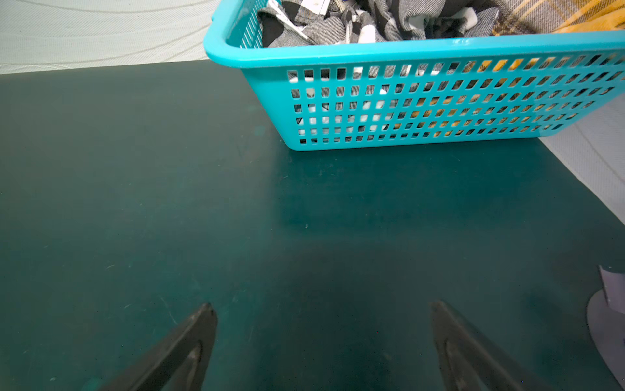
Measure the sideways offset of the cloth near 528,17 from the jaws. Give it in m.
0.185 meters to the right
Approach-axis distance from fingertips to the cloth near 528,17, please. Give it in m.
roughly 0.167 meters
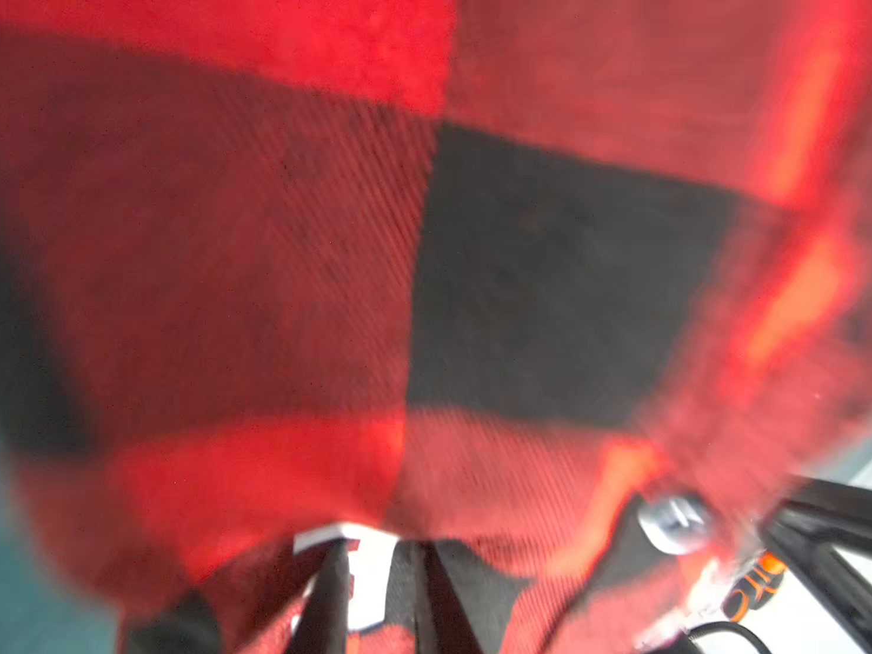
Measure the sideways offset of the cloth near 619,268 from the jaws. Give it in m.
0.036 meters to the right
